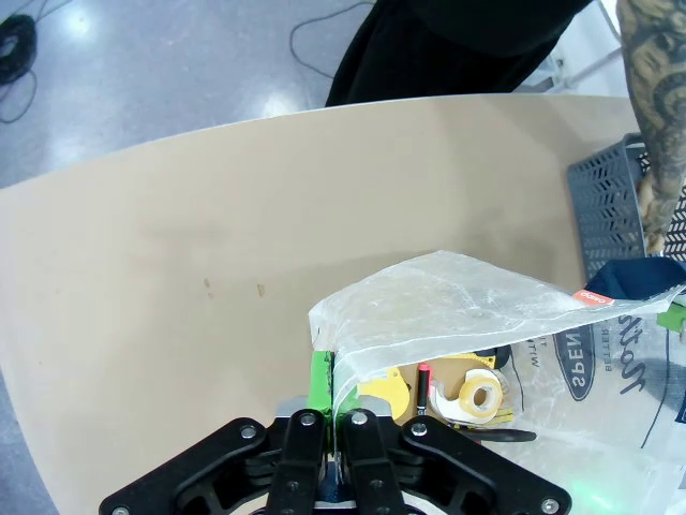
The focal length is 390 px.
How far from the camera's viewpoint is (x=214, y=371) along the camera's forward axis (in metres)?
0.401

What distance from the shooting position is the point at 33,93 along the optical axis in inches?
47.50

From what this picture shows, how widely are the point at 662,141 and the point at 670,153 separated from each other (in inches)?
0.61

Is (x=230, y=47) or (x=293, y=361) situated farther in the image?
(x=230, y=47)

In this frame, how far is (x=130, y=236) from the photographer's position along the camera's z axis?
38.9cm

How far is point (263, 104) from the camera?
4.432 ft

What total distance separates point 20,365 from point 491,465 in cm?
52.5

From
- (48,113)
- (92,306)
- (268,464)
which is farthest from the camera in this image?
(48,113)

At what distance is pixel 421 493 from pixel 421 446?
0.019 m

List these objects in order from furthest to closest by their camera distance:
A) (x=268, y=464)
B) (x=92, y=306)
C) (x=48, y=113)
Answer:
1. (x=48, y=113)
2. (x=92, y=306)
3. (x=268, y=464)

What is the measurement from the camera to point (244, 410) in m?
0.404

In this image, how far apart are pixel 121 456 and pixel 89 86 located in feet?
4.971

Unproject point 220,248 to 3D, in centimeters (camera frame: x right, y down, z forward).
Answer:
(-13.2, -1.6, 40.6)

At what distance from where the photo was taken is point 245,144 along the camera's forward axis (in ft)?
1.356

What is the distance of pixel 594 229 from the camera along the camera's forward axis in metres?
0.430

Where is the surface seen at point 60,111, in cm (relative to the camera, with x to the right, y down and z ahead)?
(-117.4, -63.1, 123.2)

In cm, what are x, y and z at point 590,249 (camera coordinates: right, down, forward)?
(33.0, -1.8, 44.9)

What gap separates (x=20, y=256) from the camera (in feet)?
1.184

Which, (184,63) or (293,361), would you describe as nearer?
(293,361)

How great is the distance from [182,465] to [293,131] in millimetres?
394

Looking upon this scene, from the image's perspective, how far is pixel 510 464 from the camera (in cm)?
8.2

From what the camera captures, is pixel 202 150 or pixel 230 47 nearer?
pixel 202 150

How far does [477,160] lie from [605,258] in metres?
0.211
